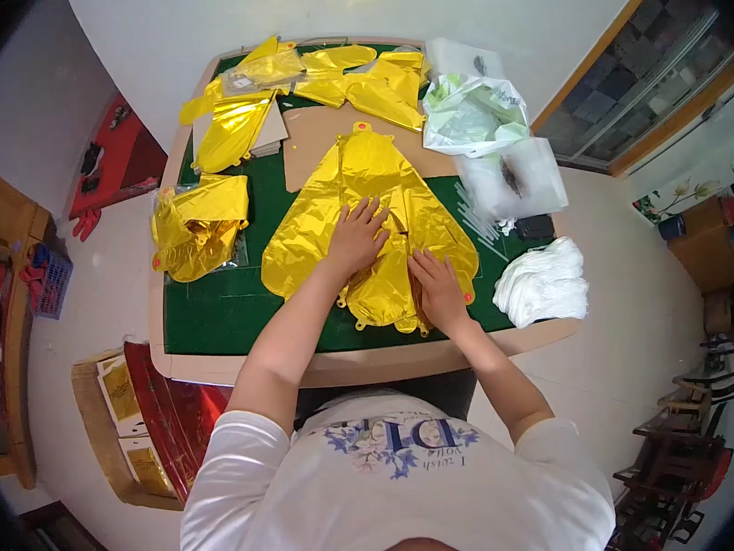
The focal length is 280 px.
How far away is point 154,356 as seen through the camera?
41.8cm

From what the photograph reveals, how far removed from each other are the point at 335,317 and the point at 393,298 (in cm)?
10.4

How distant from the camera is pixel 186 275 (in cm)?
44.1

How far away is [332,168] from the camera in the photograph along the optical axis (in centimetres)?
52.5

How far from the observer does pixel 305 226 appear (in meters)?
0.50

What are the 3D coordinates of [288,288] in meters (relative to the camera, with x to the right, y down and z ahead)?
(-0.136, 0.023, 0.477)

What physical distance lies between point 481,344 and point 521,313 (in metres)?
0.12

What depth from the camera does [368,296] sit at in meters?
0.48

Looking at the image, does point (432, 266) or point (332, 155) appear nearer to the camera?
point (432, 266)

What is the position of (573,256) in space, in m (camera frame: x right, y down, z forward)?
(0.475, -0.043, 0.521)

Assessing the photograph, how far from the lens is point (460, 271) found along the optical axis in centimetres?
51.3

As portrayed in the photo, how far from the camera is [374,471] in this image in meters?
0.23

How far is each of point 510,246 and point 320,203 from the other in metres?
0.40

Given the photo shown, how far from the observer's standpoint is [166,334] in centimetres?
43.3

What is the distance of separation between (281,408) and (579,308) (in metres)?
0.62

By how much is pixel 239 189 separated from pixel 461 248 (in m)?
0.44

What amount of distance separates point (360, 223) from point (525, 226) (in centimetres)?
36.2

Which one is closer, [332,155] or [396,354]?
[396,354]

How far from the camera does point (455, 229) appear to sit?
0.53 m

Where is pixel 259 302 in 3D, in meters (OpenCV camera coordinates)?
(-0.190, 0.047, 0.472)
